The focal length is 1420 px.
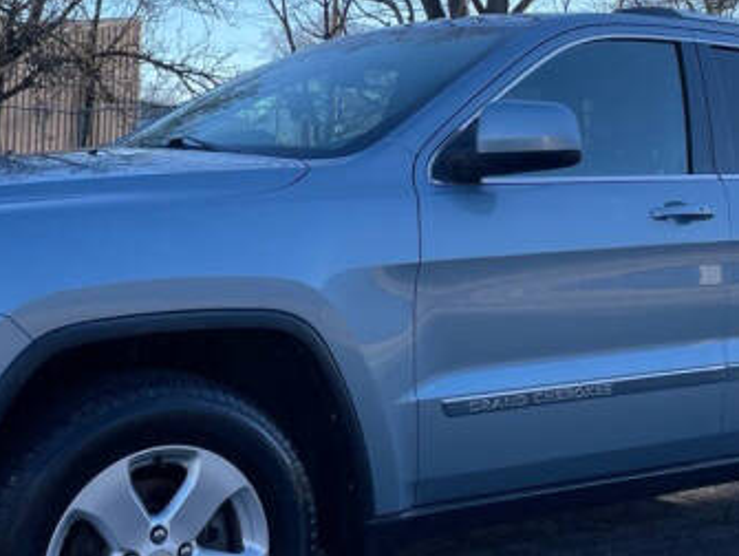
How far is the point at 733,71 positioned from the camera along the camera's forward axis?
4.83 metres

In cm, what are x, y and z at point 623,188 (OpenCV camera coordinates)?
(77, -27, 430)

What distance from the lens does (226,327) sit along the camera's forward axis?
3487mm

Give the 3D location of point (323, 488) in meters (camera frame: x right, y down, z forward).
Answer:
(-0.12, 0.57, 3.90)

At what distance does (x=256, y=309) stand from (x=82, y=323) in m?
0.44

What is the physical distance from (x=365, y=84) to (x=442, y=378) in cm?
108

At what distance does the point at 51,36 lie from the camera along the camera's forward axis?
13055 mm

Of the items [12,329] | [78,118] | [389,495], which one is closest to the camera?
[12,329]

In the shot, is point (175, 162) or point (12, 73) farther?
point (12, 73)

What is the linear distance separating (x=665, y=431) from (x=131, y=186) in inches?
73.2

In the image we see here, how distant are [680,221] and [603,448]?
75 centimetres

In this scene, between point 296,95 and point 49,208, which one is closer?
point 49,208

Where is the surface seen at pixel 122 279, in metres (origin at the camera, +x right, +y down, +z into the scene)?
(-0.57, 0.00, 3.34)

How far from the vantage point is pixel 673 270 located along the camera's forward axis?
435cm

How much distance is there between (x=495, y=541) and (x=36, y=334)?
8.77 feet

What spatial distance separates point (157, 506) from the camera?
355 cm

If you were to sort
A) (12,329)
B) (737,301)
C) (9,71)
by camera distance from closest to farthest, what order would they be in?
(12,329)
(737,301)
(9,71)

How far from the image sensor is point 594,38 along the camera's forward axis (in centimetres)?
446

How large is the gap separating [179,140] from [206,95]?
2.02 feet

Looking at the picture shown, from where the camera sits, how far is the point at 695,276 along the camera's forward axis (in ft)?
14.5

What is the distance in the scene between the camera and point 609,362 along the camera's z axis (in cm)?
420

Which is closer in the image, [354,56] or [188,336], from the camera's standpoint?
[188,336]

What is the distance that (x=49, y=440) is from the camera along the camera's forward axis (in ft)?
10.7
